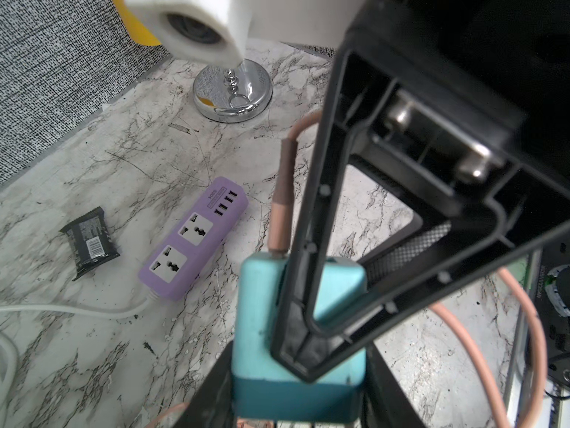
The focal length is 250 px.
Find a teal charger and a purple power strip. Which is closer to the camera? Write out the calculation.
Teal charger: pixel (270, 395), depth ≈ 7.2 cm
Purple power strip: pixel (170, 272), depth ≈ 28.4 cm
Depths: 7.2 < 28.4
Answer: teal charger
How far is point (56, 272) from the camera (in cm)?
31.2
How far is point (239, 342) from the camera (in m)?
0.073
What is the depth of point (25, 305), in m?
0.294
